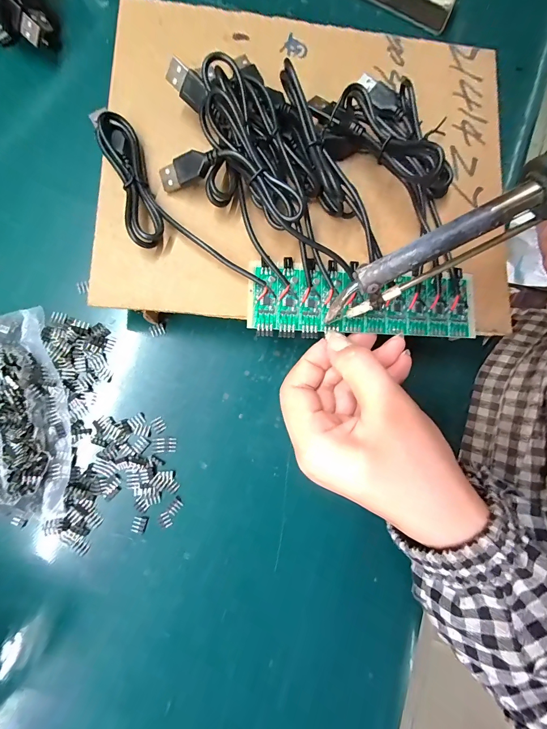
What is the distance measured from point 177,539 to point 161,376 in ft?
0.34

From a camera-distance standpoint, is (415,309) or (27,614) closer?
(415,309)

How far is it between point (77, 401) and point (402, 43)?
1.078 ft

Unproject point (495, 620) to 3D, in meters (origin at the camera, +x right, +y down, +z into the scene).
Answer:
(0.105, 0.121, 0.151)

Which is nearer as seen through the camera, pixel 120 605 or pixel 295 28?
pixel 120 605

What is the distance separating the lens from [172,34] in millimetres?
206

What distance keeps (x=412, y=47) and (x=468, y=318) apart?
7.72 inches

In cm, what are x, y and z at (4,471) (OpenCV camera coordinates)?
(-15.2, 6.0, 18.0)

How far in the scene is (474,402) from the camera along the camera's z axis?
0.953 feet

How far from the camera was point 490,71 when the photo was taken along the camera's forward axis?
0.744 feet

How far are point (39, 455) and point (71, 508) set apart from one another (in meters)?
0.04

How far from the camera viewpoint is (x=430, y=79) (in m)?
0.22

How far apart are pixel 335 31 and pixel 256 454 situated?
0.965 feet

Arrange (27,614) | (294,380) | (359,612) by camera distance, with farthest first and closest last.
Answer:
(359,612), (27,614), (294,380)

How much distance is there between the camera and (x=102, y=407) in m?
0.21

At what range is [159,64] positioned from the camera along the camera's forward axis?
8.09 inches

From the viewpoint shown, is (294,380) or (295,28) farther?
(295,28)

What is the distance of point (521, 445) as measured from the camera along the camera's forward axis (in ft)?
0.84

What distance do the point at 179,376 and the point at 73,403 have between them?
0.07m

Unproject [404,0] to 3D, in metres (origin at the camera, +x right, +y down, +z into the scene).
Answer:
(0.106, -0.293, 0.257)

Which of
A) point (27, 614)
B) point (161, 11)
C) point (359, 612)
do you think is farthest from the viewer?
point (359, 612)

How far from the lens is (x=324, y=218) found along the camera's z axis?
0.20 meters

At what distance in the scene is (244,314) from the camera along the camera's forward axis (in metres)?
0.19
